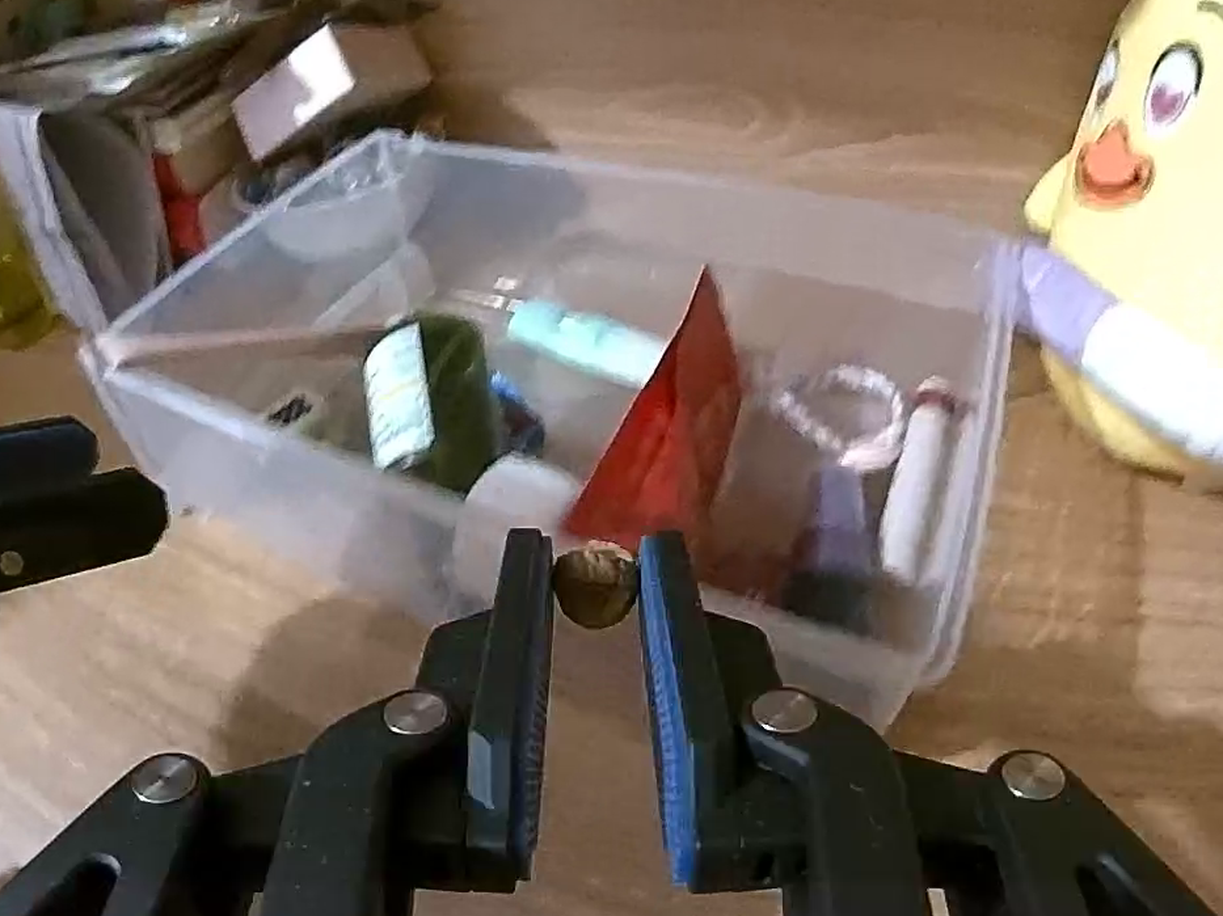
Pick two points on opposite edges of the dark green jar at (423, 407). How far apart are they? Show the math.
Real size ≈ 4.2 cm
Edge pixels: (366, 414), (500, 398)
Size in the image = √((500 − 366)² + (414 − 398)²) = 135 px
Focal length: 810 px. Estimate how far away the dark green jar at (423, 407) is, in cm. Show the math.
Distance = focal length × real size ÷ size in the image = 810 × 4.2 ÷ 135 = 25.2 cm
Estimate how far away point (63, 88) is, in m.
0.309
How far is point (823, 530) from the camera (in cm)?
22.1
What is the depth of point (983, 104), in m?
0.311
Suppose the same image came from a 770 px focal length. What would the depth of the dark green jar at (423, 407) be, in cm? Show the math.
Distance = focal length × real size ÷ size in the image = 770 × 4.2 ÷ 135 = 24.0 cm
